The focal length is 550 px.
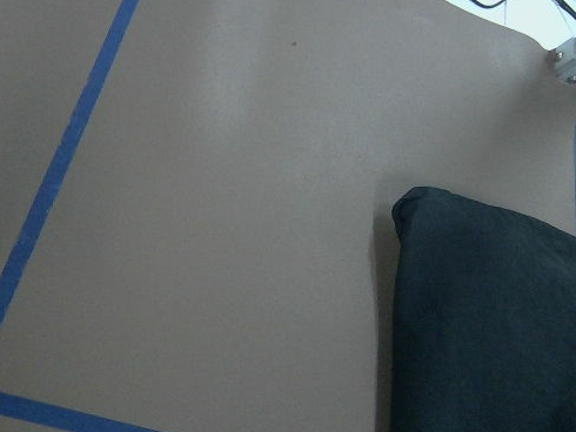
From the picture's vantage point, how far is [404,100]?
43.4cm

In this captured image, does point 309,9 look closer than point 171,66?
No

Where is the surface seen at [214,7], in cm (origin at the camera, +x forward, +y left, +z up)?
(38.7, 5.3, 15.1)

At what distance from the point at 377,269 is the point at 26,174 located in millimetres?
229

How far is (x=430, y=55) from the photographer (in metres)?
0.461

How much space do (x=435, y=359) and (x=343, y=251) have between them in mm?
90

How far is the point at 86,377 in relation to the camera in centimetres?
28.3

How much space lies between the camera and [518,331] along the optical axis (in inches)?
15.73

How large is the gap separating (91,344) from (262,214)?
130 millimetres

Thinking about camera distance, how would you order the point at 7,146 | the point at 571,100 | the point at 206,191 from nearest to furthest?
the point at 7,146
the point at 206,191
the point at 571,100

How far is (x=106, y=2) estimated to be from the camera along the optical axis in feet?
1.160

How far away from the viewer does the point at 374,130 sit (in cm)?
41.2

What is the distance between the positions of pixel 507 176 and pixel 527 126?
0.060m

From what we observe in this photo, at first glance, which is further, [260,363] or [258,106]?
[258,106]

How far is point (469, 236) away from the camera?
41.3 cm

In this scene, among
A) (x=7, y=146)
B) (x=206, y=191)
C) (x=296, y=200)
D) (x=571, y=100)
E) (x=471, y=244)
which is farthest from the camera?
(x=571, y=100)

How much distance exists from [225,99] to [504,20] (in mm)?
477

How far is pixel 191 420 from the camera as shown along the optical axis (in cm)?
29.8

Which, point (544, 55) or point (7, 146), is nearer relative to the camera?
point (7, 146)

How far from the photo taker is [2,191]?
29.3 cm

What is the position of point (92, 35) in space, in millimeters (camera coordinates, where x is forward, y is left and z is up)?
(342, 126, 116)

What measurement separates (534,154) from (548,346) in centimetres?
16.4

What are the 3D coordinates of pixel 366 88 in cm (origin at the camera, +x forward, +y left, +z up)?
(42.2, -6.0, 9.8)
